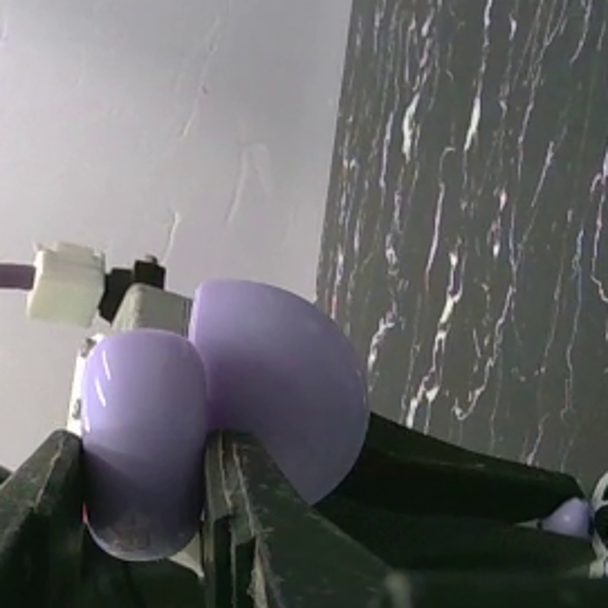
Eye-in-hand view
Any idea how wide the small lilac earbud seen at (142, 387) is in centimetres? Number only.

1.8

depth from camera for the small lilac earbud seen at (142, 387)
[centimetres] Number only.

13.4

Let me know the length of the small lilac earbud seen at (142, 387). [centimetres] Number only.

3.6

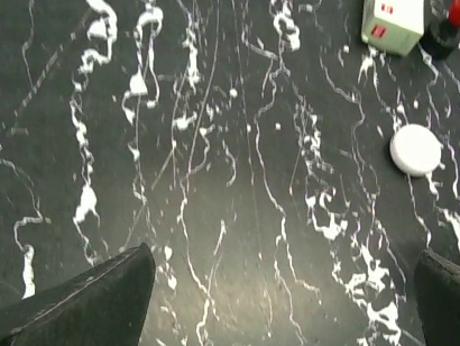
Any idea how wide the white round puck seen at (415, 148) is in centimetres? Number only.

4.8

depth from camera for the white round puck seen at (415, 148)
[centimetres] Number only.

40.4

